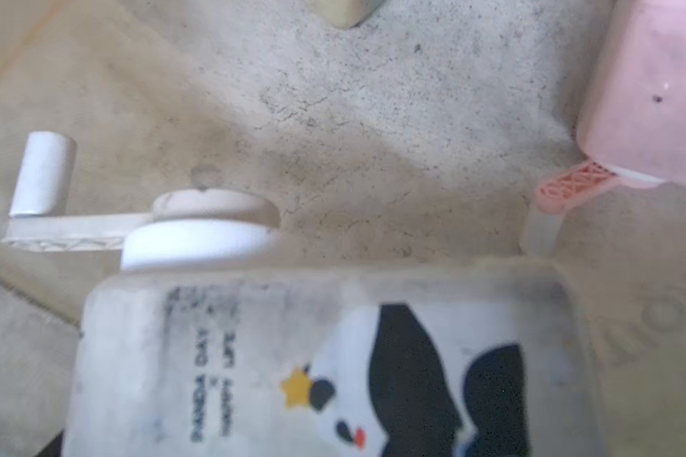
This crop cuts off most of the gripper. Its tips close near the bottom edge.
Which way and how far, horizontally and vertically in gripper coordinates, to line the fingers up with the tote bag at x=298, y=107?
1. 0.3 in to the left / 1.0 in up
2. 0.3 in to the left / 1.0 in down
1. 0.3 in to the left / 1.0 in up
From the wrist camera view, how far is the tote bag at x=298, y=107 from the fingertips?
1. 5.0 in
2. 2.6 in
1. 5.0 in
